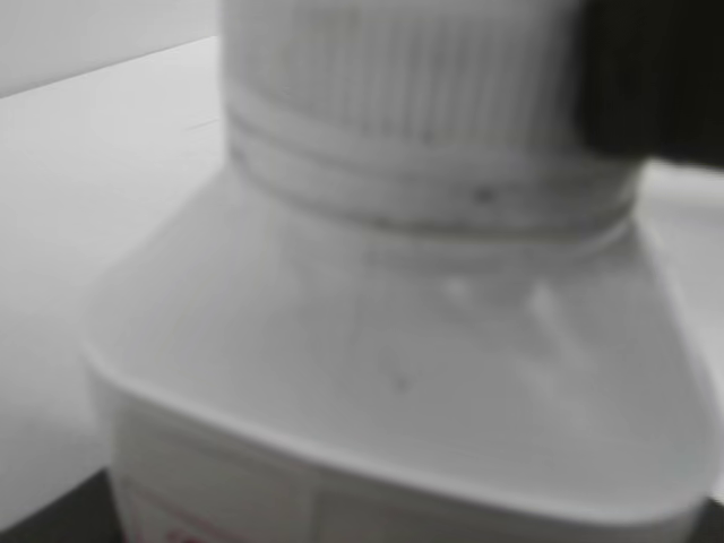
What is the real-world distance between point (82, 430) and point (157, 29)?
48.1cm

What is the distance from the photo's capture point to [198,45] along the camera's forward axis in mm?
571

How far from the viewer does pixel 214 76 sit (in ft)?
1.54

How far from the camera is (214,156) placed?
0.32m

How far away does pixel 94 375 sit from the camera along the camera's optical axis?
16.8 centimetres

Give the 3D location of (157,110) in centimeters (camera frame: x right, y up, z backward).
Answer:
(-14.1, 9.8, -38.7)

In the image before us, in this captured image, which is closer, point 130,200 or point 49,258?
point 49,258

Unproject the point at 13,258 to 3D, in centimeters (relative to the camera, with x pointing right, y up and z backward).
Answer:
(-13.6, -0.2, -21.8)

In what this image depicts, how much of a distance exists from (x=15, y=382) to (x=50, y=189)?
137mm

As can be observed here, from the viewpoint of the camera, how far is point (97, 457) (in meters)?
0.14

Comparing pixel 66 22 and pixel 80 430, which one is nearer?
pixel 80 430

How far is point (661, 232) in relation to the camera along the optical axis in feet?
0.91

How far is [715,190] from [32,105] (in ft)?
1.41

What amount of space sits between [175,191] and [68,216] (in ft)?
0.16

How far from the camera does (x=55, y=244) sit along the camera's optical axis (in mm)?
228

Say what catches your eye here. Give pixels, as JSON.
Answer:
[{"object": "ribbed cap", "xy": [408, 89]}]

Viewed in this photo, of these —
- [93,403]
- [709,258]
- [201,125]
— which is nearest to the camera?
[93,403]

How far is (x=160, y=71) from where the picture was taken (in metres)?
0.48
